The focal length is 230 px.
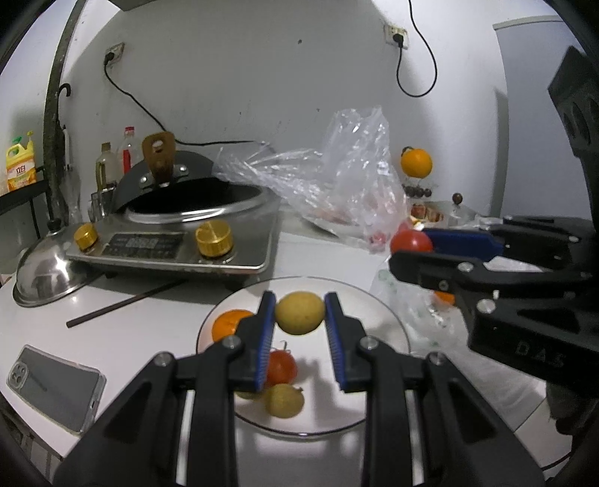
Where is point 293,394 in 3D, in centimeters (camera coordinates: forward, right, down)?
(12.5, -0.3, 9.9)

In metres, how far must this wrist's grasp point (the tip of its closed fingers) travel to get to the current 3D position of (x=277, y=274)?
0.20

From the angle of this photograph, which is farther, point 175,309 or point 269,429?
point 175,309

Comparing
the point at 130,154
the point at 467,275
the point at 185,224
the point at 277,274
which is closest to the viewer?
the point at 467,275

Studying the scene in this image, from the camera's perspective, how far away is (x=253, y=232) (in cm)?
26.1

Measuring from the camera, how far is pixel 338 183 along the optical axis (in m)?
0.38

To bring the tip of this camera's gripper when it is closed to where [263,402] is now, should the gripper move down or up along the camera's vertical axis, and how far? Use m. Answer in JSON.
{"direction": "down", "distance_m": 0.077}

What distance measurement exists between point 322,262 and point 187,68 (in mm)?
696

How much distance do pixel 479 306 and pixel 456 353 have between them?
166 millimetres

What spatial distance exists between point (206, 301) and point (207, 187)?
0.720 ft

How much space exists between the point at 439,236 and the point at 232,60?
28.38 inches

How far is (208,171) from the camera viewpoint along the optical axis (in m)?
0.42

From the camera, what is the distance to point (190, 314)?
0.23m

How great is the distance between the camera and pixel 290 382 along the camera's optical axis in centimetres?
14.4

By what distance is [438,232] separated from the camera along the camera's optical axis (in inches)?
4.99

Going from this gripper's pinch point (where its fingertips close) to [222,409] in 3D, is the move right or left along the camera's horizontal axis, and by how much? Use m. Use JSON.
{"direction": "left", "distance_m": 0.020}

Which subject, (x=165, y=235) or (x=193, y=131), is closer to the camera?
(x=165, y=235)

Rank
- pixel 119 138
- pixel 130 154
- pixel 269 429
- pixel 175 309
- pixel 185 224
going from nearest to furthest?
pixel 269 429, pixel 175 309, pixel 185 224, pixel 130 154, pixel 119 138

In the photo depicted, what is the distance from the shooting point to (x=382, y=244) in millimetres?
396

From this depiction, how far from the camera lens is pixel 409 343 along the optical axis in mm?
161

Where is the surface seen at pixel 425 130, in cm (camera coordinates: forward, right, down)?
(64.1, 44.5, -38.6)

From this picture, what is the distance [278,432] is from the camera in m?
0.10

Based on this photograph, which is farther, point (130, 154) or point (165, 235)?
point (130, 154)

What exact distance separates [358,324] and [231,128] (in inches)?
25.98

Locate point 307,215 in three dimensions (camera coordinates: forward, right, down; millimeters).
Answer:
(434, 18, -50)

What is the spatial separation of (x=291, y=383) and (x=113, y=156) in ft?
2.50

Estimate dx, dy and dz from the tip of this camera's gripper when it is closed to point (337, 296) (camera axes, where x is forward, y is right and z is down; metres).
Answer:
(-0.016, 0.020, -0.007)
